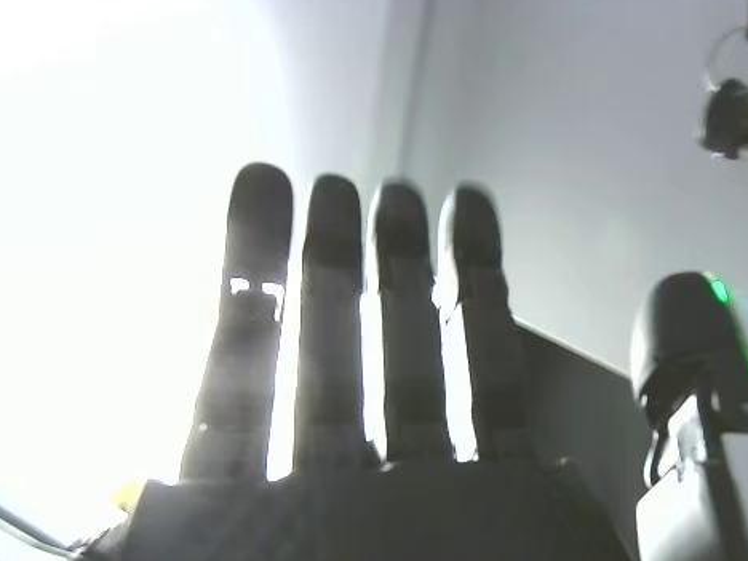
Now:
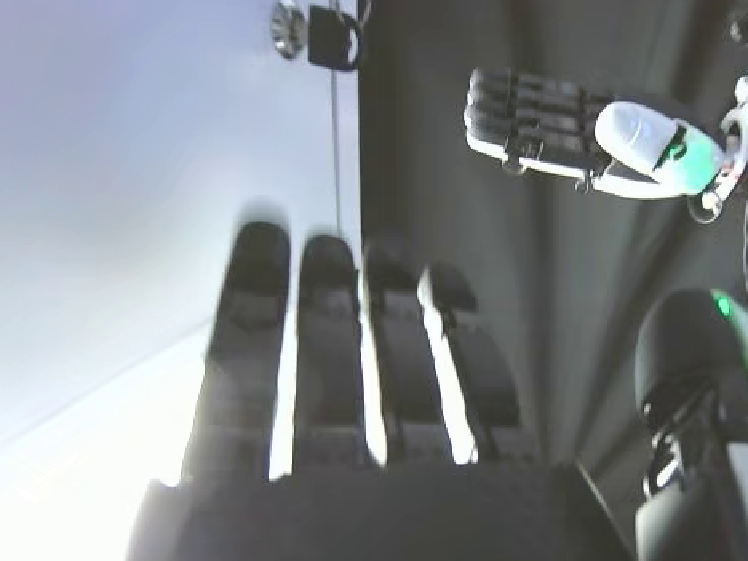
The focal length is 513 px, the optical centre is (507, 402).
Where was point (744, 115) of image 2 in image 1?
out of view
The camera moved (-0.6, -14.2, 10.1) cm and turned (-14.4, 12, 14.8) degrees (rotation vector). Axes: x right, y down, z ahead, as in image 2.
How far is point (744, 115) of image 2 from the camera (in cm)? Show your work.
In image 1: out of view, so can't triangulate
Depth ~ 36.0 cm
